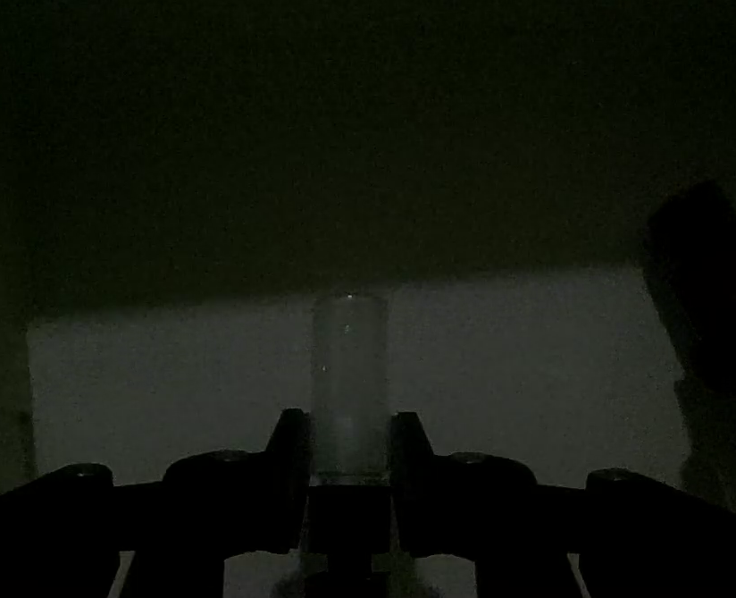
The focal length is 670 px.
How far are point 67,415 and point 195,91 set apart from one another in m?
0.109

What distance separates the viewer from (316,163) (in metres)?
0.201

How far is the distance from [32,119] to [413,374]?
14.8 centimetres

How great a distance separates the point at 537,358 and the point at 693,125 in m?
0.108

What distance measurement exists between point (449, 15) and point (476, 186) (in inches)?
2.22

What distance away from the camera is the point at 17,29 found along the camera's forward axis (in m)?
0.163

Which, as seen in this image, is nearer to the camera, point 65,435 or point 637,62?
point 65,435

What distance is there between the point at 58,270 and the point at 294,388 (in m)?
0.081

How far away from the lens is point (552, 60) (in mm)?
217

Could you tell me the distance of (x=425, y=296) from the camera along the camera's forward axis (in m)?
0.198

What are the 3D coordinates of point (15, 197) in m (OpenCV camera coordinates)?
(-0.109, -0.030, 0.187)

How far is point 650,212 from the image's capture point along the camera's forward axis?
0.691 ft

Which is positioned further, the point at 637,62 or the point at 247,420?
the point at 637,62

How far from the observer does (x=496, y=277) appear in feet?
0.659

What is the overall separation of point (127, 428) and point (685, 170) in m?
0.202

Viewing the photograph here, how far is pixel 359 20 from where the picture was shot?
0.197 metres

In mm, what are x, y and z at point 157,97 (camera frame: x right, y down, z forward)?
(-68, -64, 202)

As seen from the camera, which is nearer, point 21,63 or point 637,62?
point 21,63

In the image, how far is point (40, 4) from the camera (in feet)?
0.513

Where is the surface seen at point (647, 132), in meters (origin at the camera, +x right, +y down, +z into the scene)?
(0.098, -0.057, 0.216)

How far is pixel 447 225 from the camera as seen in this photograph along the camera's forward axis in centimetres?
20.2
